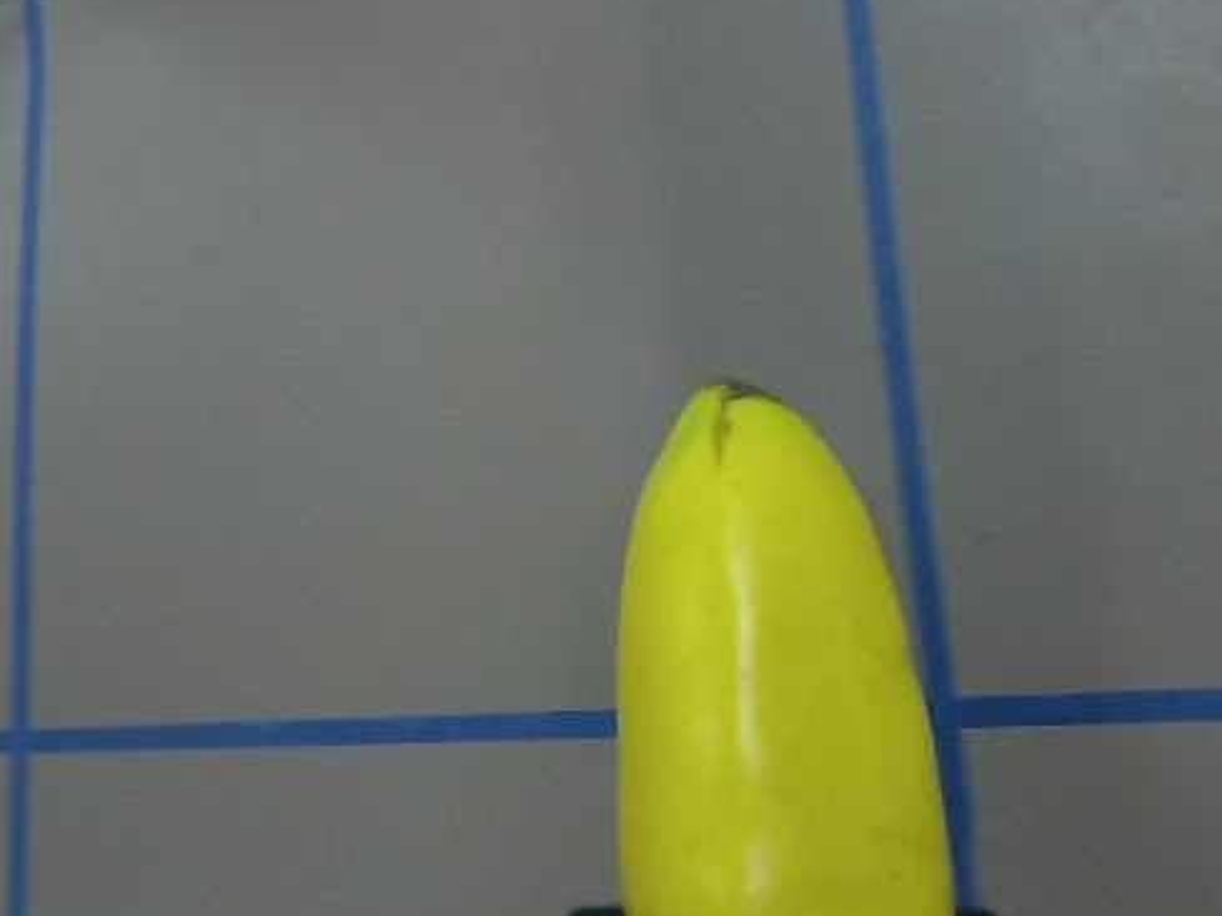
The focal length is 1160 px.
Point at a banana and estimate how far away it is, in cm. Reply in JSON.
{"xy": [777, 764], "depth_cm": 13.6}
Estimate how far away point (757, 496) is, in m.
0.157
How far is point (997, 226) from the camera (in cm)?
41.3
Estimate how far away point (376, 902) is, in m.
0.437
